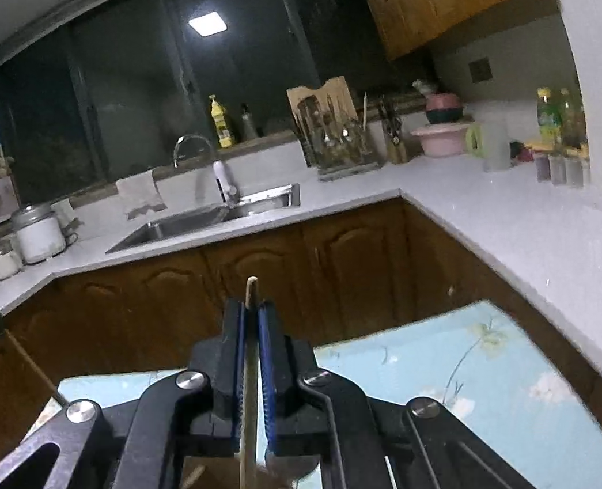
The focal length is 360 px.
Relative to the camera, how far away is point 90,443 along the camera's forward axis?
5.4cm

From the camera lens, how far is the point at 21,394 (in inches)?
35.70

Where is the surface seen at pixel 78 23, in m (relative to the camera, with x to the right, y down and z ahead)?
(-1.318, -1.348, 1.533)

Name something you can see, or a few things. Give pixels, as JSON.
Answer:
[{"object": "thinner pale stick", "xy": [251, 375]}]

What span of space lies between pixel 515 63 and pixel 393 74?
0.772 metres

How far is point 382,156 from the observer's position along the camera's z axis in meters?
1.610

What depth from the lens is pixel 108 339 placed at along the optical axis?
4.456 ft

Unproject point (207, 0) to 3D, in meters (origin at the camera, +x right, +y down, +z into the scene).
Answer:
(-0.465, -1.326, 1.552)

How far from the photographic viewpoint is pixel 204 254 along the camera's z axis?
123.0cm

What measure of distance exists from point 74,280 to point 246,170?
94.8 centimetres

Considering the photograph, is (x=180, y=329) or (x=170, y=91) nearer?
(x=180, y=329)

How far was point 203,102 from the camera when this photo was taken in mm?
1715

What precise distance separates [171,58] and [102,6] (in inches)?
24.78

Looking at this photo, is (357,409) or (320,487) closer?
(357,409)

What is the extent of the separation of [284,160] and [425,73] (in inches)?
35.57

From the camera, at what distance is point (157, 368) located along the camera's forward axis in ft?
4.608

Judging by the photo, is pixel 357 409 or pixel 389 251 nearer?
pixel 357 409

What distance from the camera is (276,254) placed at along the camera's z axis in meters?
1.235
